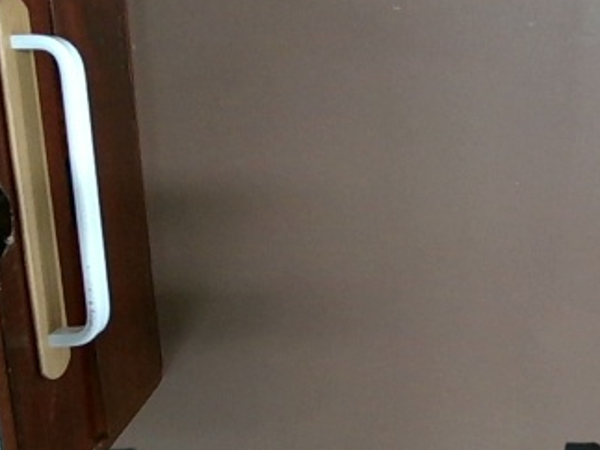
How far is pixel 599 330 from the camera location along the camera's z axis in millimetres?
524

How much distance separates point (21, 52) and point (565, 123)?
34.6 centimetres

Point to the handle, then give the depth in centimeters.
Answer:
(80,194), 40.5 centimeters

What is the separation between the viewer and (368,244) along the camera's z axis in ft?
1.766

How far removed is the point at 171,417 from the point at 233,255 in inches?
5.80

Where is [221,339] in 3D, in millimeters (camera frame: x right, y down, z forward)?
(-59, 88, 579)

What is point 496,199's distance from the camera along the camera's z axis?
513 millimetres

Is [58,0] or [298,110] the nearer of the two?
[58,0]

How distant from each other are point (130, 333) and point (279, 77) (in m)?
0.209

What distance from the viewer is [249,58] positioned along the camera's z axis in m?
0.518

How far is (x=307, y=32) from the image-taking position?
50.6 centimetres

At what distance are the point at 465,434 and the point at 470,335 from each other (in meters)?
0.084

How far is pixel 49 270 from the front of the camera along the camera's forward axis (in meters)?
0.423

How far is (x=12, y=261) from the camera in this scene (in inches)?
15.68

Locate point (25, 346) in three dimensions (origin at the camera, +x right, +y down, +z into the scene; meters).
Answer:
(-0.145, 0.064, 0.411)

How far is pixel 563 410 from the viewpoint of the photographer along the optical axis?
54.5cm

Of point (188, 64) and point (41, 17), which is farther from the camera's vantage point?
point (188, 64)

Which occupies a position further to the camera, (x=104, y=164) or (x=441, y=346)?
(x=441, y=346)
